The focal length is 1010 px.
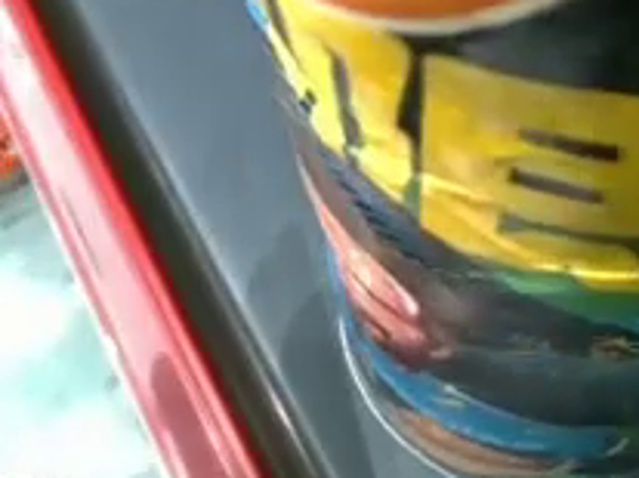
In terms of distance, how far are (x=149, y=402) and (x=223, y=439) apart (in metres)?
0.017

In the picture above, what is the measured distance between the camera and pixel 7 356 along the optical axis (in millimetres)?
1210

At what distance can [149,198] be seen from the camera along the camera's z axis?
20.8 centimetres

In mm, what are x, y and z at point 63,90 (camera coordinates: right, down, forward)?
(-56, -32, 216)

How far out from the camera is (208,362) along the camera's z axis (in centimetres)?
19.4

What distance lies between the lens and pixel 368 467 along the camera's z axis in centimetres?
18.4

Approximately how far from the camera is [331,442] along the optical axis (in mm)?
186

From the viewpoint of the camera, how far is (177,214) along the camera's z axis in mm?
207

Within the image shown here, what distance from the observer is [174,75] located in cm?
21.6

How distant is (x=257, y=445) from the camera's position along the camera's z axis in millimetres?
189

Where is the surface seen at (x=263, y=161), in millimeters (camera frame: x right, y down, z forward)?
(-12, -16, 206)

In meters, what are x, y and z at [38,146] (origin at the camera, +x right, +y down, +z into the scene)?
(-0.061, -0.020, 0.216)

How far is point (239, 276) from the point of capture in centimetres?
19.8
